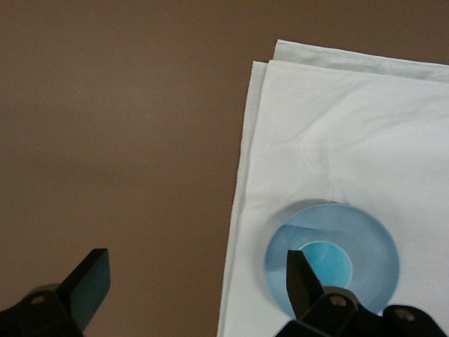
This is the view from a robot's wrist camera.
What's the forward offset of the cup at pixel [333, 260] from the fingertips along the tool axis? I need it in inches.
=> Estimated 11.2 in.
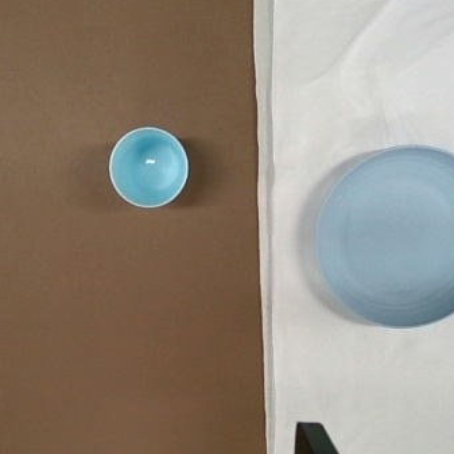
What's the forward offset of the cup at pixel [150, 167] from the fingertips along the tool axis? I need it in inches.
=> Estimated 16.6 in.
